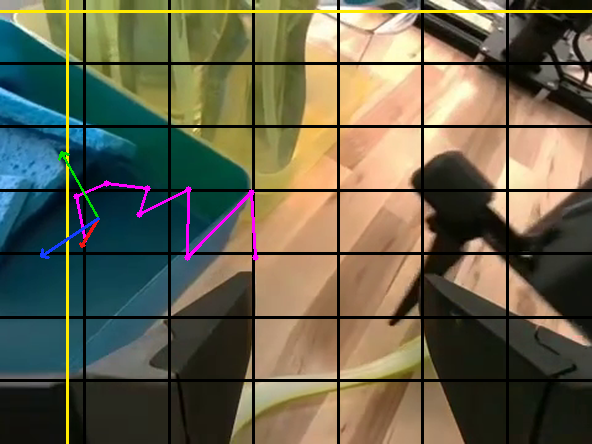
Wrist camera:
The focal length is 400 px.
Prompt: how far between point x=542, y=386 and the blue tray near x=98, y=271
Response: Around 278 mm.

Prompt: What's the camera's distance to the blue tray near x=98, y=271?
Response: It's about 277 mm away.

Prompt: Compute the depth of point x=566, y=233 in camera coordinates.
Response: Roughly 185 mm.

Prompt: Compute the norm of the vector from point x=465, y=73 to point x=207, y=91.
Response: Just about 461 mm.

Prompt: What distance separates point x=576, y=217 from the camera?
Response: Its depth is about 188 mm.

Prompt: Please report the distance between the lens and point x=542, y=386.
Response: I'd say 59 mm.

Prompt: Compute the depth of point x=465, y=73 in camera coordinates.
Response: Approximately 594 mm.

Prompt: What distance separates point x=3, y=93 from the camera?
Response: Around 253 mm.

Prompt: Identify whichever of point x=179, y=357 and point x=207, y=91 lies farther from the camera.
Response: Point x=207, y=91 is the more distant one.

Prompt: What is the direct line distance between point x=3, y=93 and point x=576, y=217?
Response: Best guess: 334 mm.

